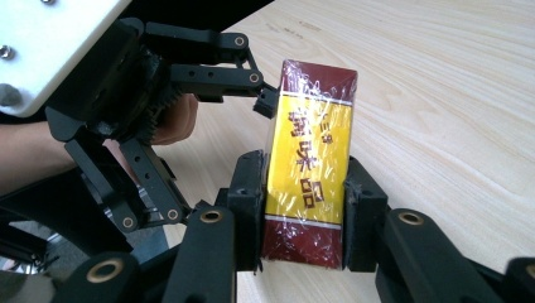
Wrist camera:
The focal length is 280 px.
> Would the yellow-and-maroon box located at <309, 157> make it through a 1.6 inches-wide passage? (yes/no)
Yes.
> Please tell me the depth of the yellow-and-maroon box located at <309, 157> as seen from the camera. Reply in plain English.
The yellow-and-maroon box located at <309, 157> appears at a camera distance of 3.4 inches.
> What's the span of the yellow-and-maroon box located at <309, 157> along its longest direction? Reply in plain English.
The overall length of the yellow-and-maroon box located at <309, 157> works out to 2.4 inches.
